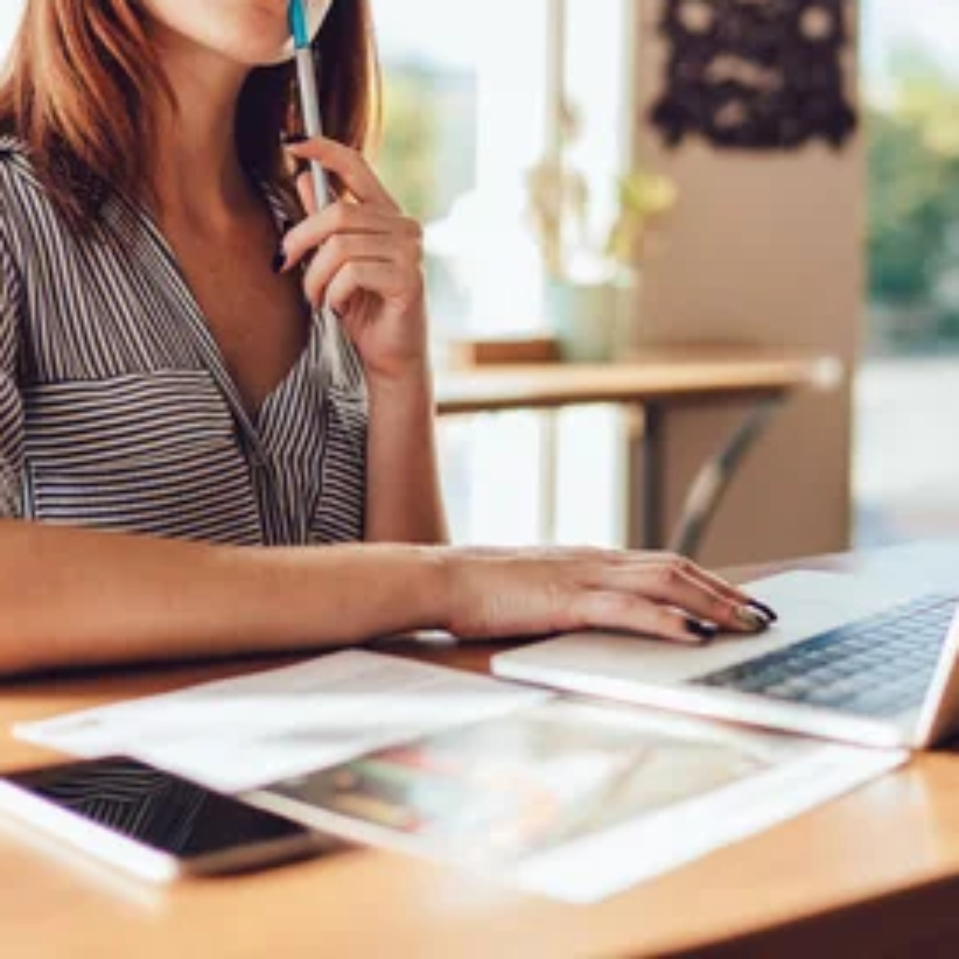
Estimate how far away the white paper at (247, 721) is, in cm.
96.3
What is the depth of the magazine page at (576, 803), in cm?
83.4
